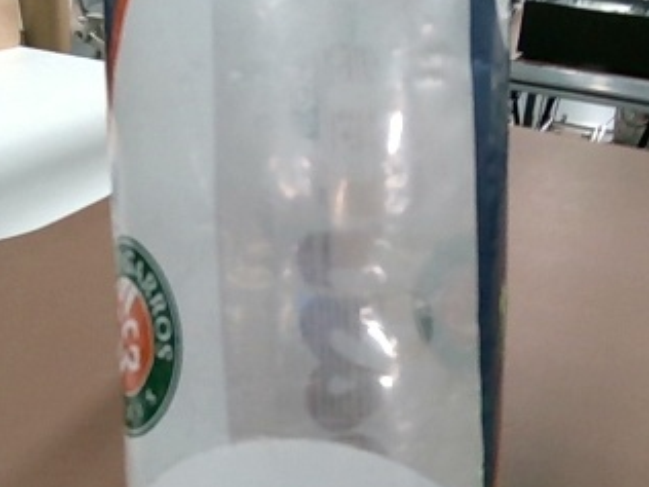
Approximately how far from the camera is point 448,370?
10.6 cm

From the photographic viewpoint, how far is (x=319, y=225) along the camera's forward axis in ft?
0.336

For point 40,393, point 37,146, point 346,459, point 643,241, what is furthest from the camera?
point 37,146

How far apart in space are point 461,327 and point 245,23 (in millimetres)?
48

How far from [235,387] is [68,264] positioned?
1.879 feet

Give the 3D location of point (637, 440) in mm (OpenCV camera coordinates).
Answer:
(194, 122, 475)

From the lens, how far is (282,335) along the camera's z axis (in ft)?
0.337

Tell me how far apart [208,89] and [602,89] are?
5.816ft

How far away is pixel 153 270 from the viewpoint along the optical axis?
0.110 m

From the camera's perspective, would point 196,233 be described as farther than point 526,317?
No

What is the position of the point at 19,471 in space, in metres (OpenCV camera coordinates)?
(-0.158, 0.118, 0.415)

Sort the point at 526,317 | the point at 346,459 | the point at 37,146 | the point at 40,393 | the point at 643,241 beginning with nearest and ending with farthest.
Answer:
the point at 346,459 → the point at 40,393 → the point at 526,317 → the point at 643,241 → the point at 37,146

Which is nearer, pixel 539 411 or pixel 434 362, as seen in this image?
pixel 434 362

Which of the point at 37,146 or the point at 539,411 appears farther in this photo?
the point at 37,146

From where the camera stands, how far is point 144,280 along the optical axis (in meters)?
0.111

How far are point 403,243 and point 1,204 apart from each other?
2.381 feet

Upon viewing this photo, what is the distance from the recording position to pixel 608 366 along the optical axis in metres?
0.556

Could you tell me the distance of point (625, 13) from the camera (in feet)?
5.772

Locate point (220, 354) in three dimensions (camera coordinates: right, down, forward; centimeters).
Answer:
(-1.3, 1.5, 10.5)

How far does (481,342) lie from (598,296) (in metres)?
0.591

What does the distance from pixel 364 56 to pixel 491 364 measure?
45 millimetres

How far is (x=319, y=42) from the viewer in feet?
0.335

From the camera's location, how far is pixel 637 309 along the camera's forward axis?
645 mm
